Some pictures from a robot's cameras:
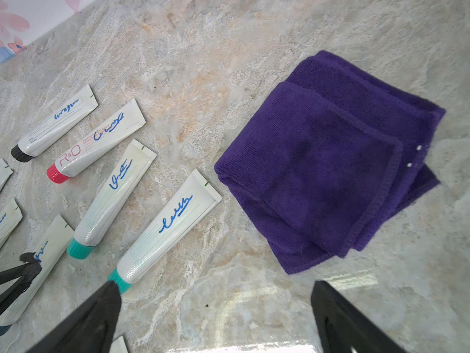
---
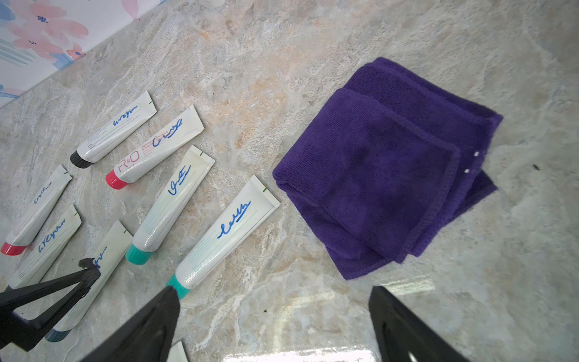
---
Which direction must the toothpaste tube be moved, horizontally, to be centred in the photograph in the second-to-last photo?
right
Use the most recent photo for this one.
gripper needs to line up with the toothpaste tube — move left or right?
left
